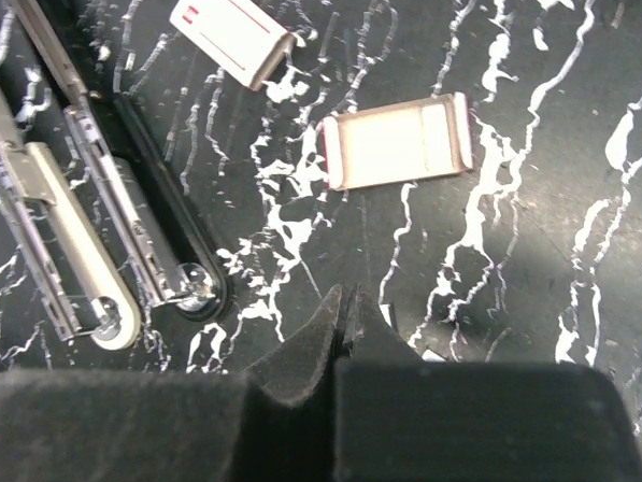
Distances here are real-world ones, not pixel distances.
(1) Measure how far pixel column 252, row 67 and pixel column 87, row 182 are from each other.
Solution: 0.144 m
(2) What's the camera depth reading for pixel column 179, row 65?
Solution: 0.300 m
(3) What's the straight distance from pixel column 290, row 374 over to pixel column 373, row 201?
Solution: 0.182 m
(4) Pixel column 290, row 374 — depth?
Solution: 0.079 m
(5) Find the distance between pixel column 26, row 359 and the camera.
Solution: 0.350 m
(6) Say the depth of pixel column 373, row 201.
Solution: 0.253 m
(7) What distance separates pixel column 447, row 156 from the camera?
Solution: 0.235 m
(8) Can you measure pixel column 447, row 156 to pixel column 26, row 359?
Solution: 0.321 m
